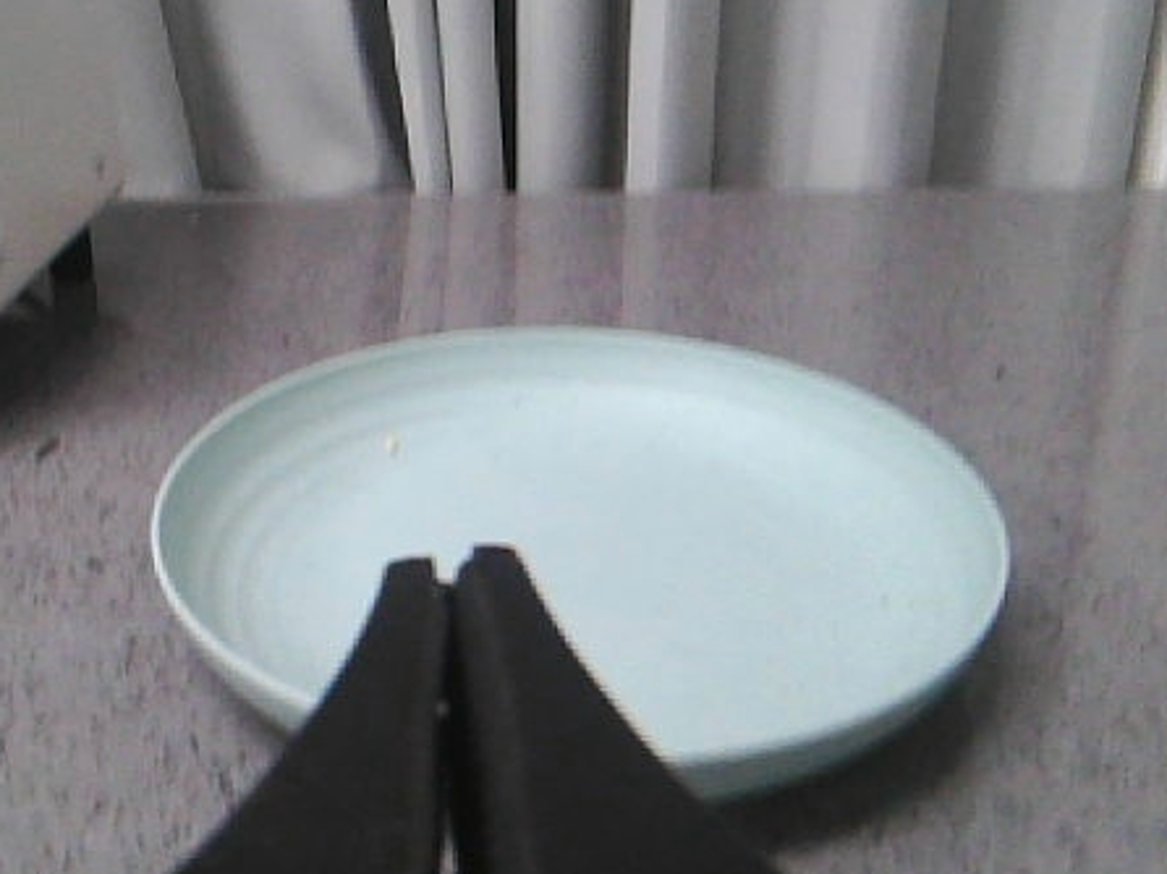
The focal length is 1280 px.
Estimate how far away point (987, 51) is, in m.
0.68
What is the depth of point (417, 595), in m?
0.10
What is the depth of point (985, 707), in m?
0.27
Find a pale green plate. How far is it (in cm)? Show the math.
Location: (770, 561)
Edges: (164, 481), (993, 614)
Size in the image = √((993 − 164)² + (614 − 481)²) = 840 px
Physical size ≈ 19.1 cm
Depth = focal length × physical size / size in the image = 1280 × 19.1 / 840 = 29.1 cm
